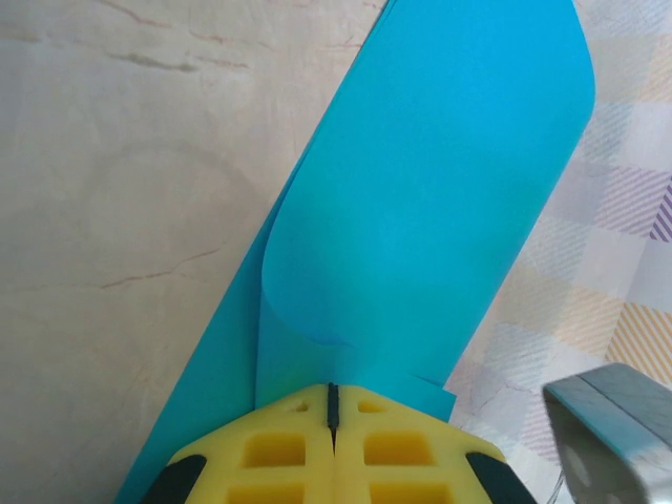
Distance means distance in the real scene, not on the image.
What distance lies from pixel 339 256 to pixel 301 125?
26 millimetres

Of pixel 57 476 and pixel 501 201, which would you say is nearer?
pixel 57 476

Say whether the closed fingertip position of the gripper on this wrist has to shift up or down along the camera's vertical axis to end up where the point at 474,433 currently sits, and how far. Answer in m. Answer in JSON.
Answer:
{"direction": "down", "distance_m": 0.049}

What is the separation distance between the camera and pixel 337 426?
7.0cm

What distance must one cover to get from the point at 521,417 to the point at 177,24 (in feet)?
0.932

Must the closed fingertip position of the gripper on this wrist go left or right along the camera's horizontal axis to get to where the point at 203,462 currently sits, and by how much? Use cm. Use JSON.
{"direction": "left", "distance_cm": 2.0}

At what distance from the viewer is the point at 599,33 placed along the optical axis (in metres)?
0.157

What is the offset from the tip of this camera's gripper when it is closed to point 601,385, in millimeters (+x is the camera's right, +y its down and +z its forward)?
(69, -1, 12)

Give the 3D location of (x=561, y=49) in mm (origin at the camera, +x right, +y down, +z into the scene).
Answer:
(67, -59, 118)

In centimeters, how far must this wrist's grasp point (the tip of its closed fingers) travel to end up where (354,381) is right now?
0.9

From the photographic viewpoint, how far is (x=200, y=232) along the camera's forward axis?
0.060 m

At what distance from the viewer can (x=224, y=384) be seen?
0.071m

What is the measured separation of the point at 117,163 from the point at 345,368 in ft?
0.213

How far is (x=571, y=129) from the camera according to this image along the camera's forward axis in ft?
0.454

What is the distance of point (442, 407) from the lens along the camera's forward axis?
0.445ft

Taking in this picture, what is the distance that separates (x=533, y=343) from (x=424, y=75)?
191 millimetres

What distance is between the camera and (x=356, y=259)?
8.5 cm

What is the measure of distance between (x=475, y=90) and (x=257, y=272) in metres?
0.066

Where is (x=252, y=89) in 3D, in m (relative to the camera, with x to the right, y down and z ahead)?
(-0.011, -0.023, 0.059)

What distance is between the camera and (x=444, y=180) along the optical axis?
97 millimetres

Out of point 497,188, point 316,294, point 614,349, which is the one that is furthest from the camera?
point 614,349

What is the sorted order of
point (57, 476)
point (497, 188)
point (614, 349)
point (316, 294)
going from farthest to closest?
point (614, 349) > point (497, 188) > point (316, 294) > point (57, 476)

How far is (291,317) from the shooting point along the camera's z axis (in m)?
0.077

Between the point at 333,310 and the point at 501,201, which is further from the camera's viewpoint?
the point at 501,201

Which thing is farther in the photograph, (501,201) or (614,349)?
(614,349)

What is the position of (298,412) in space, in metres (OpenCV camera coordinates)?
(-0.006, 0.030, 0.077)

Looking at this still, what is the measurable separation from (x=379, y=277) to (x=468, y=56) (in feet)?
0.171
